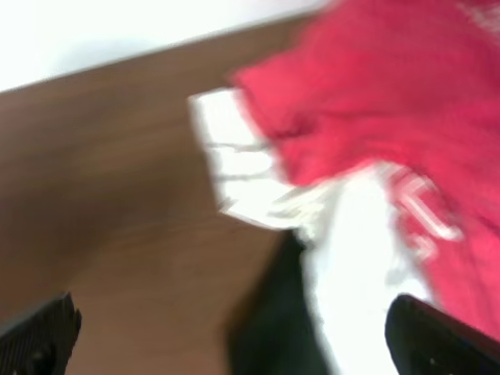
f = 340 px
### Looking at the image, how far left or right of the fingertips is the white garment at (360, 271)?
9.9 cm to the right

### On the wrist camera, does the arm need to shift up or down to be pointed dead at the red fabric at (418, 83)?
up

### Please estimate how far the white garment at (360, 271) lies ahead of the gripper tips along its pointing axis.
13.9 cm

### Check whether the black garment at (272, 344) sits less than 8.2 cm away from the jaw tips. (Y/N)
N

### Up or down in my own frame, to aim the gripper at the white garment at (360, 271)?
down

